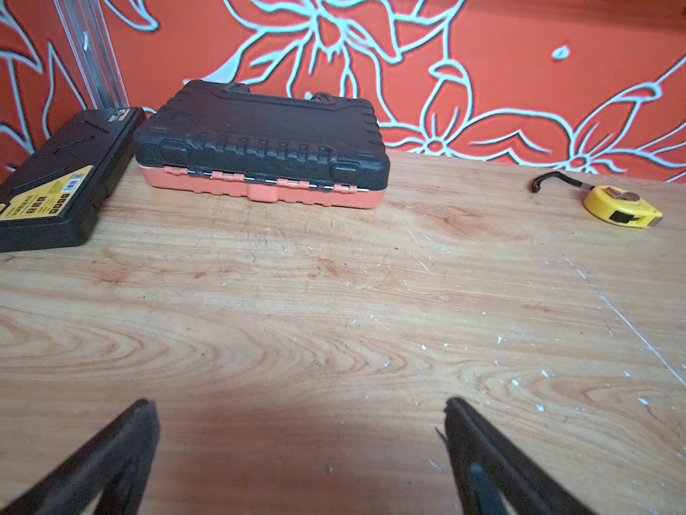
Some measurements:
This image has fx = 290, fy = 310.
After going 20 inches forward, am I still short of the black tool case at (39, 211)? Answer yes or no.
No.
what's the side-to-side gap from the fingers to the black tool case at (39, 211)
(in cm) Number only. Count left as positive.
22.3
